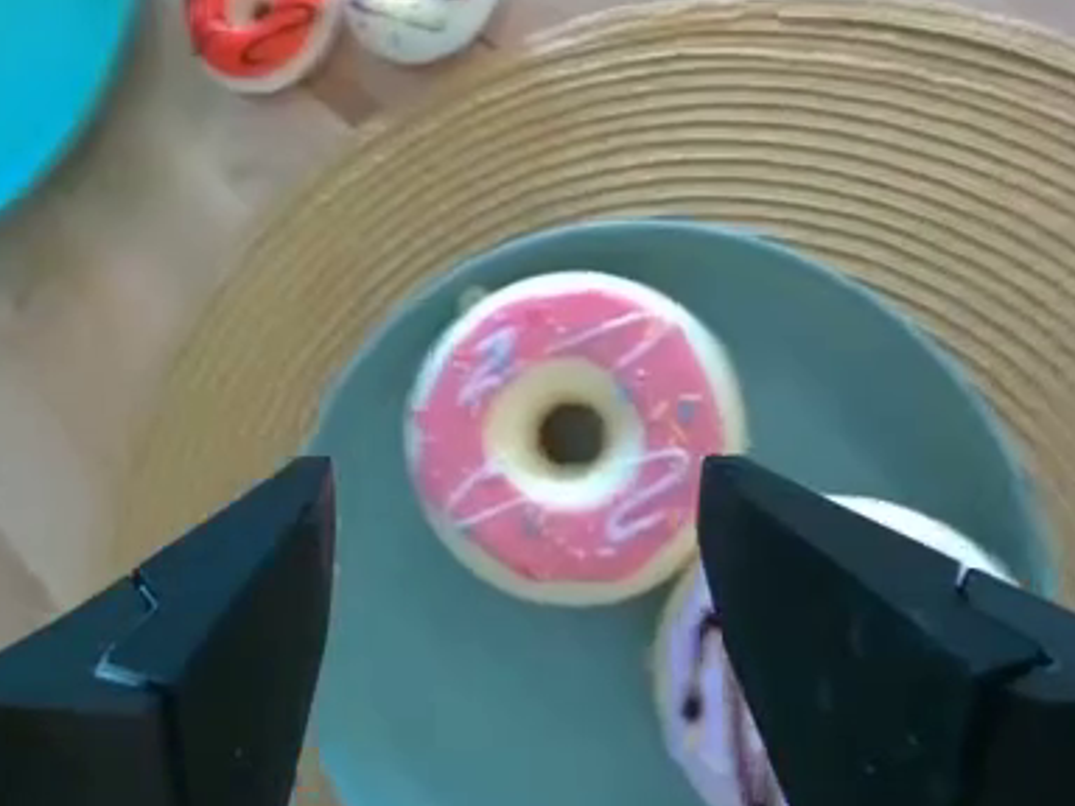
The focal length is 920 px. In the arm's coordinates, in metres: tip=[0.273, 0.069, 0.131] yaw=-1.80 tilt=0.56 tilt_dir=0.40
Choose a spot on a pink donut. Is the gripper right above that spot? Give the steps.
Pink donut: pixel (569, 435)
Where the gripper would land: (659, 467)
Error right in the image ≈ -0.022 m
Error up in the image ≈ 0.007 m
Image right, in the arm's axes = (cos(yaw), sin(yaw)) = (cos(-1.80), sin(-1.80)) = (-0.227, -0.974)
Image up, in the arm's axes = (-sin(yaw), cos(yaw)) = (0.974, -0.227)
Move = error right * image right + error up * image up = -0.022 * (-0.227, -0.974) + 0.007 * (0.974, -0.227) = (0.012, 0.020) m
Goal = tip + move = (0.273, 0.069) + (0.012, 0.020) = (0.285, 0.089) m
Distance to move = sqrt(0.012^2 + 0.020^2) = 0.023 m
Lined up (within 0.02 m)? 0.023 >= 0.02, so no
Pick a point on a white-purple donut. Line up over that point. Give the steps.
White-purple donut: pixel (712, 689)
Where the gripper would land: (659, 467)
Error right in the image ≈ 0.012 m
Error up in the image ≈ -0.050 m
Image right, in the arm's axes = (cos(yaw), sin(yaw)) = (cos(-1.80), sin(-1.80)) = (-0.227, -0.974)
Image up, in the arm's axes = (-sin(yaw), cos(yaw)) = (0.974, -0.227)
Move = error right * image right + error up * image up = 0.012 * (-0.227, -0.974) + (-0.050) * (0.974, -0.227) = (-0.051, 0.000) m
Goal = tip + move = (0.273, 0.069) + (-0.051, 0.000) = (0.222, 0.069) m
Distance to move = sqrt((-0.051)^2 + 0.000^2) = 0.051 m
Lined up to begin with (within 0.02 m)? 0.051 >= 0.02, so no
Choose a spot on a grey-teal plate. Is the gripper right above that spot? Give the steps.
Grey-teal plate: pixel (396, 748)
Where the gripper would land: (659, 467)
Error right in the image ≈ -0.076 m
Error up in the image ≈ -0.082 m
Image right, in the arm's axes = (cos(yaw), sin(yaw)) = (cos(-1.80), sin(-1.80)) = (-0.227, -0.974)
Image up, in the arm's axes = (-sin(yaw), cos(yaw)) = (0.974, -0.227)
Move = error right * image right + error up * image up = -0.076 * (-0.227, -0.974) + (-0.082) * (0.974, -0.227) = (-0.063, 0.093) m
Goal = tip + move = (0.273, 0.069) + (-0.063, 0.093) = (0.210, 0.162) m
Distance to move = sqrt((-0.063)^2 + 0.093^2) = 0.112 m
Lined up (within 0.02 m)? 0.112 >= 0.02, so no
